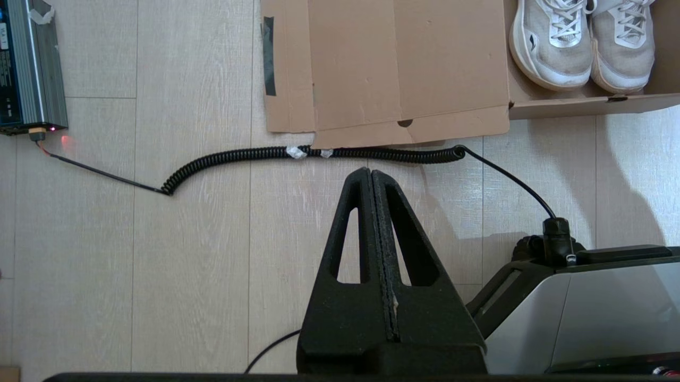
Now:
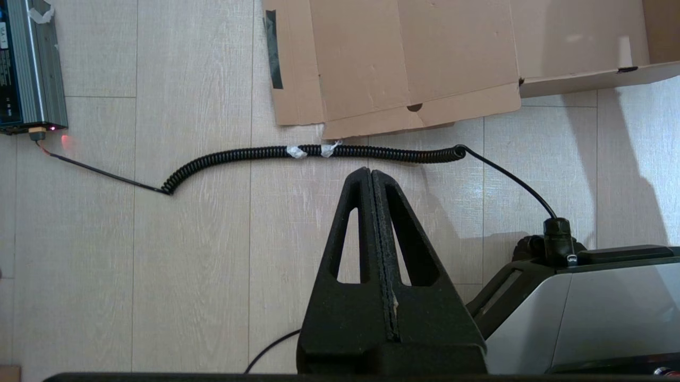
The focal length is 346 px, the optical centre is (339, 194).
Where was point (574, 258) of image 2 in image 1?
[573, 257]
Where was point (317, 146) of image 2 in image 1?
[317, 147]
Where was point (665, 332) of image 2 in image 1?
[664, 332]
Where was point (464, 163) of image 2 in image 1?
[463, 163]
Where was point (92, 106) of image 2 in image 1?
[92, 107]
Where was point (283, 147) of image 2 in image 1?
[283, 148]
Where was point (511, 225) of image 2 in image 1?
[510, 225]
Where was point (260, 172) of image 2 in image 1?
[259, 172]
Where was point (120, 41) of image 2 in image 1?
[120, 42]
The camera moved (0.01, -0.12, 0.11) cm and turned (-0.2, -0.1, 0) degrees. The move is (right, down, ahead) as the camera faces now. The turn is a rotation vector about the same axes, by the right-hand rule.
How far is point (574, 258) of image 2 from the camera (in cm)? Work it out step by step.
Same point in image 1: (573, 257)
Lens distortion: small
Without the rotation = (573, 257) rotated by (0.2, 0.1, 0) degrees = (574, 256)
Disparity in y = 256 - 258 = -2 px, too small to triangulate
Depth by eye ≈ 37.2 cm
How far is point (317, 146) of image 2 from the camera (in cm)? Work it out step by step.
Same point in image 1: (317, 147)
Lens distortion: small
Without the rotation = (317, 147) rotated by (0.2, 0.1, 0) degrees = (318, 146)
Disparity in x = 318 - 317 = 1 px, too small to triangulate
Depth by eye ≈ 59.0 cm
